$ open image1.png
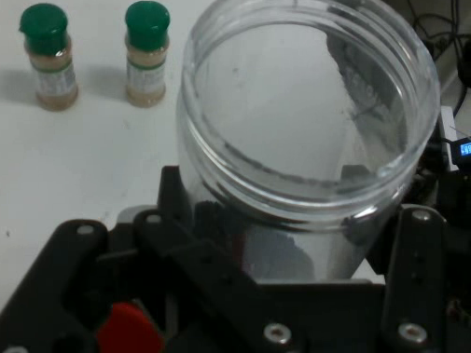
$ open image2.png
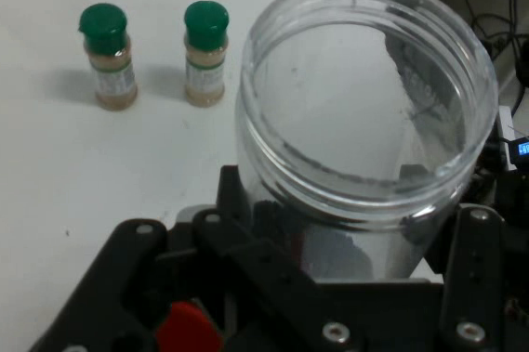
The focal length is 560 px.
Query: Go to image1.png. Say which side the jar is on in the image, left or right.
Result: Left
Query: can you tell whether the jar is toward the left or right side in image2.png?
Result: Left
